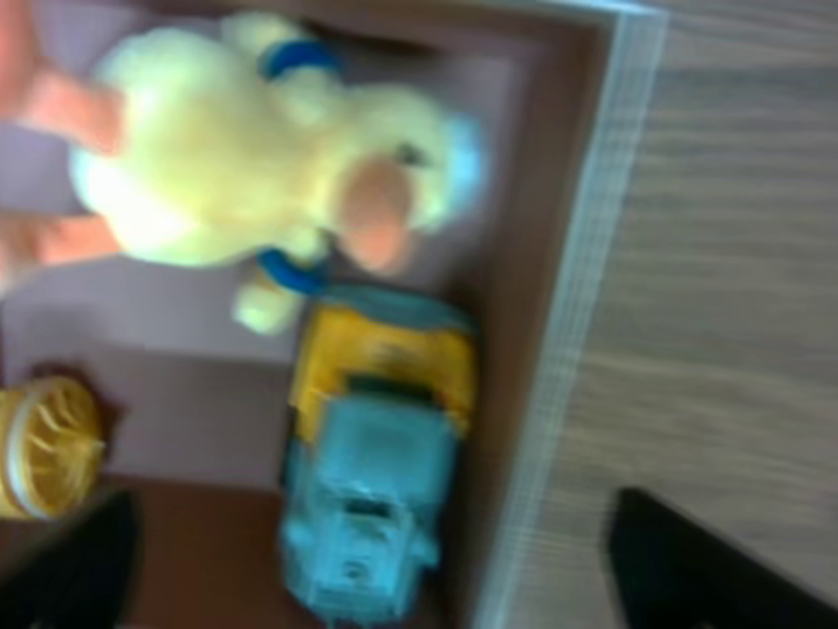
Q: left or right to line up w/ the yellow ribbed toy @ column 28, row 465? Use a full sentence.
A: To line up with the yellow ribbed toy @ column 28, row 465, the gripper must shift left.
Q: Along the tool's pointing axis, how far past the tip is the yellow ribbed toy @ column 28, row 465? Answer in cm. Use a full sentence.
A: The axial distance from the jaws to the yellow ribbed toy @ column 28, row 465 is 8.2 cm.
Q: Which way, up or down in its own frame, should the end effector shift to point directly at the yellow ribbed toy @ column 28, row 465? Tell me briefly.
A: It's down.
